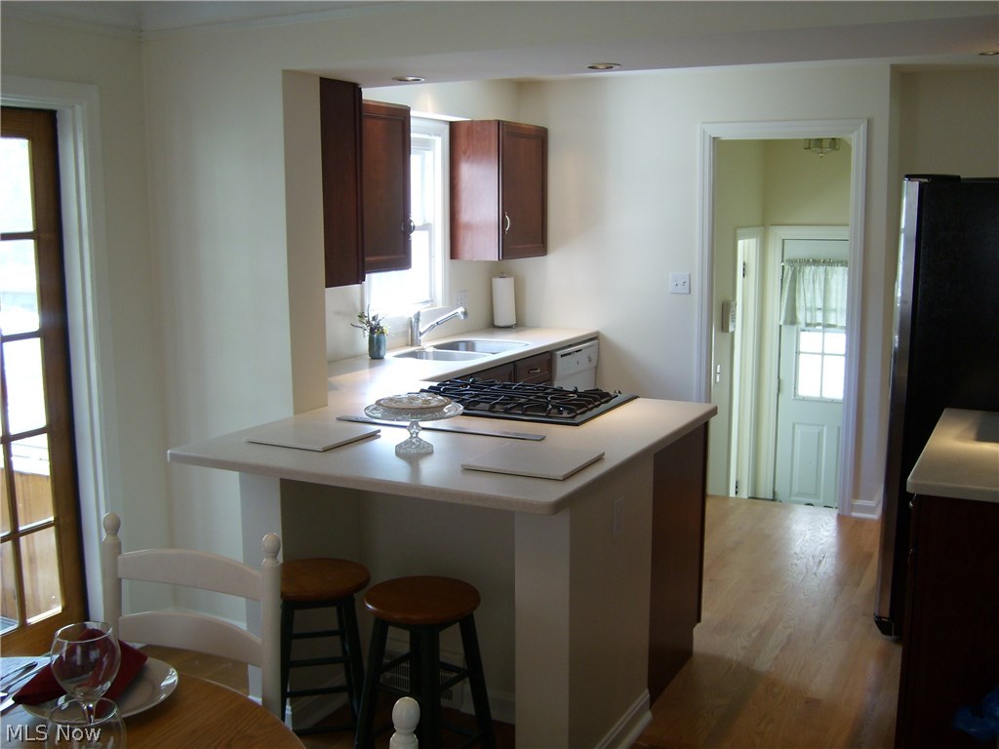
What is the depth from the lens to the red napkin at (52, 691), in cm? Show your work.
Edges: (13, 699), (146, 659)
True size across the line of sight ≈ 25.8 cm
Size in pixels = √((146 − 13)² + (699 − 659)²) = 139 px
Focal length ≈ 1010 px
Depth = focal length × true size / size in pixels = 1010 × 25.8 / 139 = 187.5 cm
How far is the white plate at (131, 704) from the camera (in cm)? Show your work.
Edges: (41, 717), (170, 664)
True size across the line of sight ≈ 25.8 cm
Size in pixels = √((170 − 41)² + (717 − 664)²) = 139 px
Depth = focal length × true size / size in pixels = 1010 × 25.8 / 139 = 187.5 cm
